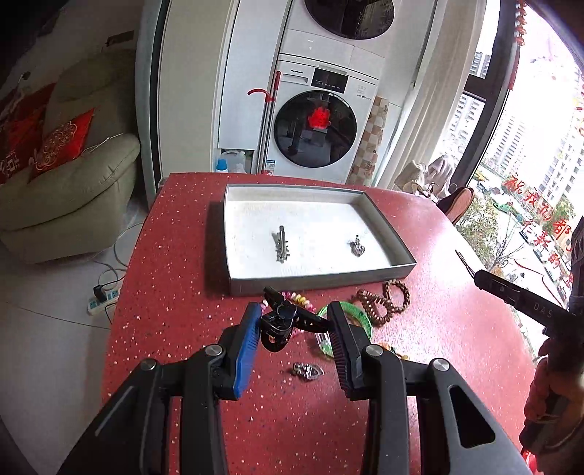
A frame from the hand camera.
> What is the direct line distance between the tray at <321, 283> and the spot at <364, 344>? Tell me briefly.
About 8.1 inches apart.
> Find the real distance, not the image one, between the silver hair pin at <282, 244> and the washing machine at <316, 132>. Tell me briefly.
It comes to 43.0 inches.
> Is the small silver charm at <358, 249> in excess of 8.9 inches from the lens? Answer yes or no.
Yes.
> distance camera the spot at <328, 99>
Tell me briefly.
I'd say 40.9 inches.
